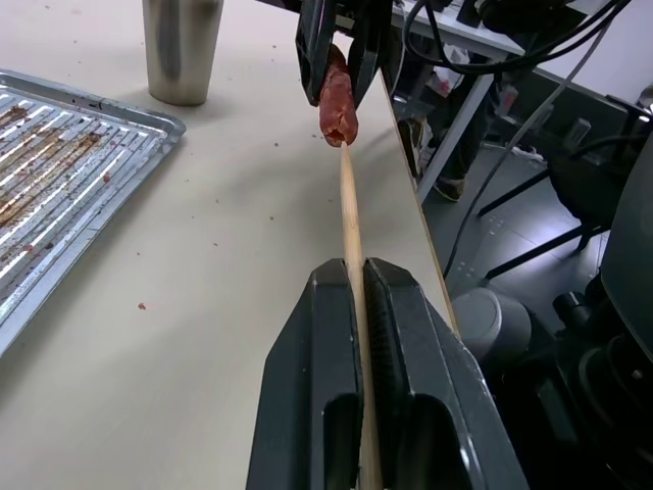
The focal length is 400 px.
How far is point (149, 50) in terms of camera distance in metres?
0.30

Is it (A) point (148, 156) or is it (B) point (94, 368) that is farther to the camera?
(A) point (148, 156)

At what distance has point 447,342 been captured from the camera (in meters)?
0.07

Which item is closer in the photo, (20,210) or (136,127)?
(20,210)

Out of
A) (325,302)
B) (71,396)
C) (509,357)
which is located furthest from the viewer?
(509,357)

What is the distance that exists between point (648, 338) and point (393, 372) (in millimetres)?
229

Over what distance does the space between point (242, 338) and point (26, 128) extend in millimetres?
201

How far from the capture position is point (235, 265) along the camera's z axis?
208mm

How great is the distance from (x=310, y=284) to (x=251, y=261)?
0.455 feet

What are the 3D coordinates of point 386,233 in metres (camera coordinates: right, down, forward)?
(0.040, -0.009, 0.266)

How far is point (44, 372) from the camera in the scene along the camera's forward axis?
142mm

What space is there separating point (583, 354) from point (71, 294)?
351 millimetres

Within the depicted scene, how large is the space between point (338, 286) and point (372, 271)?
1.3 cm

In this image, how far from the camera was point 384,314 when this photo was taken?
7.3 centimetres

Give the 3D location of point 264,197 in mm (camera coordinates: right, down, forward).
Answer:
(-39, -32, 260)

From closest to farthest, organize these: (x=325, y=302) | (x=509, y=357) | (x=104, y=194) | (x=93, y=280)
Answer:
(x=325, y=302), (x=93, y=280), (x=104, y=194), (x=509, y=357)

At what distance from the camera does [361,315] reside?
0.08 m

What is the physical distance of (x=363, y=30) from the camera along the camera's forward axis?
0.19 m

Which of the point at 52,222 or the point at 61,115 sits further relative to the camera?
the point at 61,115

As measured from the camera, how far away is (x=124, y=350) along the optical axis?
157 millimetres

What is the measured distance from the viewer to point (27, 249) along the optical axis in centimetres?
17.6

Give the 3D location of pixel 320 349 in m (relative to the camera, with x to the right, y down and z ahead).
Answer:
(-0.001, 0.016, 0.064)

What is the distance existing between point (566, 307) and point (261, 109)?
0.49 m
